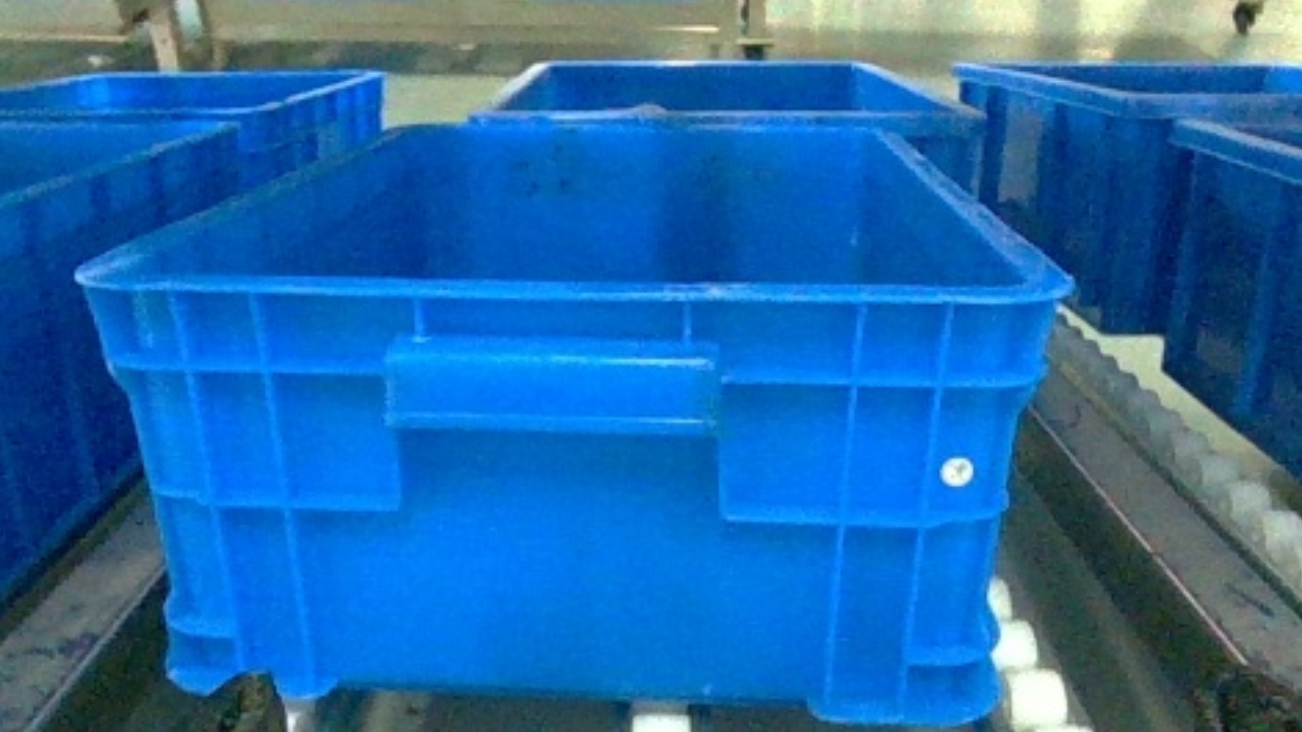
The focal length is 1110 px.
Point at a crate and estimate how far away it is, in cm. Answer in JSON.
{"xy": [501, 412], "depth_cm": 34.1}
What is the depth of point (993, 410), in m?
0.35
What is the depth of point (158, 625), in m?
0.46
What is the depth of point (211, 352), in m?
0.35
